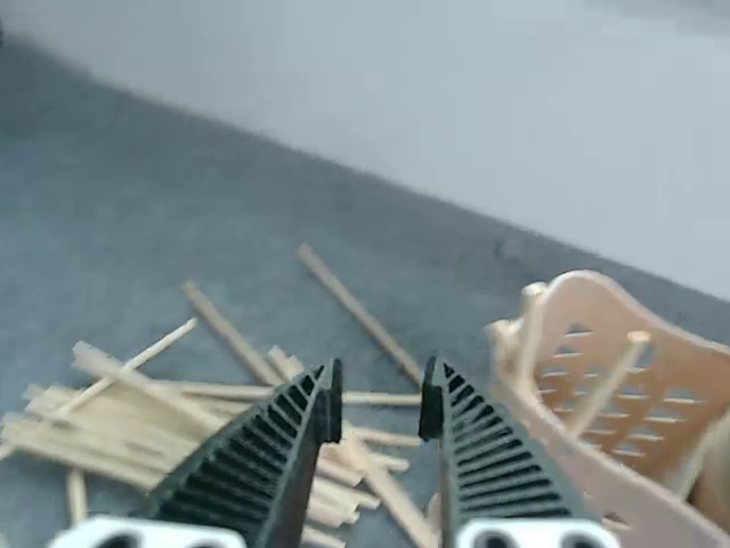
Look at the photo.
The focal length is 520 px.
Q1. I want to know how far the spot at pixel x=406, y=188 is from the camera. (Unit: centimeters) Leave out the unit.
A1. 52.6

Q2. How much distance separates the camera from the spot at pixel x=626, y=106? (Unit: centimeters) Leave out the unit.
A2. 41.3

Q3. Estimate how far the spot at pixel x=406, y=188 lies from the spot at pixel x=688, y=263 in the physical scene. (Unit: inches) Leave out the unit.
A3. 10.4

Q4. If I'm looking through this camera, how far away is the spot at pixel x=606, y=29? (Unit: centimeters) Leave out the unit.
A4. 38.8

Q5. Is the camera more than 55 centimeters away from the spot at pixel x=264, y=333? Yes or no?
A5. no

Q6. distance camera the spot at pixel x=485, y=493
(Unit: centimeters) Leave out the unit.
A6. 8.5

